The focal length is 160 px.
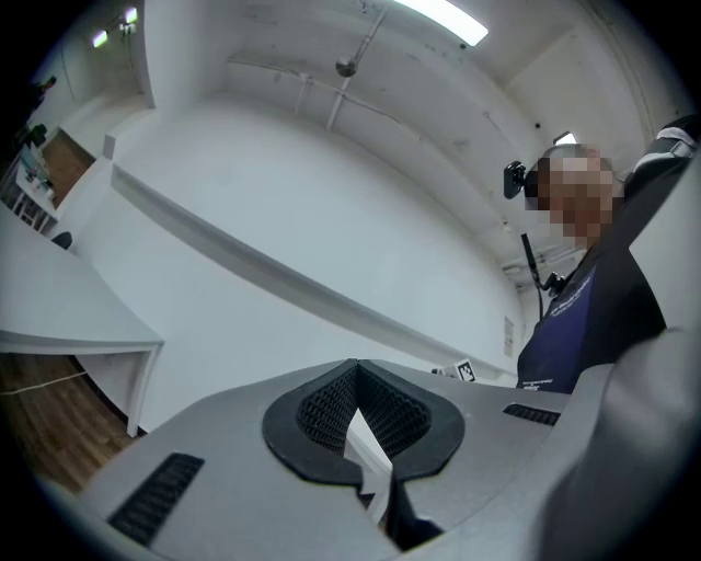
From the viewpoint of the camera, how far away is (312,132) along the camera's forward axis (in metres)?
1.460

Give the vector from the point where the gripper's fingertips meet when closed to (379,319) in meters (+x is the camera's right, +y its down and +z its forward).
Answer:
(0.177, 0.265, 1.180)

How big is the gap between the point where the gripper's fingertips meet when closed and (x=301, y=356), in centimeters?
104.3

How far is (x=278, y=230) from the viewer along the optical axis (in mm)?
1017

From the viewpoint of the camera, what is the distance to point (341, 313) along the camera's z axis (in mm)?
1188

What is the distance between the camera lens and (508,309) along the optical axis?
2197 millimetres

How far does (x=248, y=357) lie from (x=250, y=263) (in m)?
0.614

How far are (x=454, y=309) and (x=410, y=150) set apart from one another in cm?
184.3

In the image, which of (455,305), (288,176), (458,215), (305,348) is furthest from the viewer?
(458,215)

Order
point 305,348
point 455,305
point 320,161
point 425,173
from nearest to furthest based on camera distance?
point 305,348 → point 320,161 → point 455,305 → point 425,173

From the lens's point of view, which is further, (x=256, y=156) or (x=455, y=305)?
(x=455, y=305)

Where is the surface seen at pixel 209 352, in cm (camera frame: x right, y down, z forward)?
(-88.0, 43.8, 75.6)

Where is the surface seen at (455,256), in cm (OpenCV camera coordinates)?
(117.5, -26.9, 179.5)

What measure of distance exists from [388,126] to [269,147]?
1266 mm

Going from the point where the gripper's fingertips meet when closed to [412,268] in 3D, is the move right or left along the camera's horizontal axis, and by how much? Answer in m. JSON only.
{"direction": "right", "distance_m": 0.487}

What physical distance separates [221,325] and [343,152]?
6.303ft

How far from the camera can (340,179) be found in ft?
4.532

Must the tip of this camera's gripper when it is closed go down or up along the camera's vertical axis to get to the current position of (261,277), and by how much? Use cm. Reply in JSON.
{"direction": "up", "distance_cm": 6.5}

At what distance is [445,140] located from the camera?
148.4cm

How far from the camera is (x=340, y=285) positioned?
108.9cm

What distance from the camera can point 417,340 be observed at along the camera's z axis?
4.687 ft

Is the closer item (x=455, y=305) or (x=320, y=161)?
(x=320, y=161)

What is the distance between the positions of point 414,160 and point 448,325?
189.6cm

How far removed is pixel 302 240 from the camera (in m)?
1.069

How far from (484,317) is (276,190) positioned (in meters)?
2.594

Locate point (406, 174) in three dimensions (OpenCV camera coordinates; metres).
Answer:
(0.648, -1.345, 1.871)

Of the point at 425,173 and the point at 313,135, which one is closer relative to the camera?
the point at 313,135
